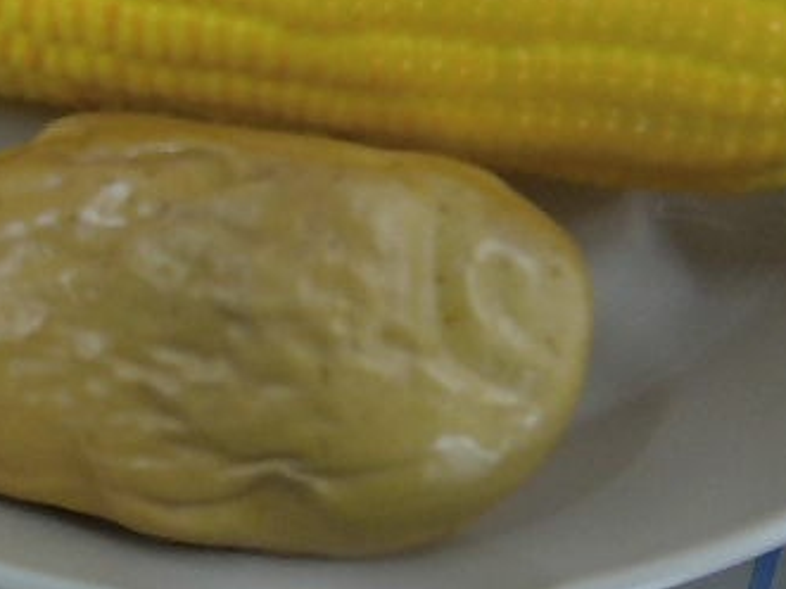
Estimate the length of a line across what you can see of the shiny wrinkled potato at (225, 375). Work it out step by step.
Physical size ≈ 5.4 cm
Endpoints: (204, 542), (258, 132)
Size in the image = √((258 − 204)² + (542 − 132)²) = 414 px
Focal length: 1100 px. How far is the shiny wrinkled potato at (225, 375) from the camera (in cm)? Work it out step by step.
Distance = focal length × physical size ÷ size in the image = 1100 × 5.4 ÷ 414 = 14.3 cm
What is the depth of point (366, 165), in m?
0.14
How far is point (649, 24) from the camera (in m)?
0.14
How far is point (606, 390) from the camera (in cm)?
18.5
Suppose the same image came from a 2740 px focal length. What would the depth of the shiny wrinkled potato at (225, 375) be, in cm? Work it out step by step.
Distance = focal length × physical size ÷ size in the image = 2740 × 5.4 ÷ 414 = 35.7 cm
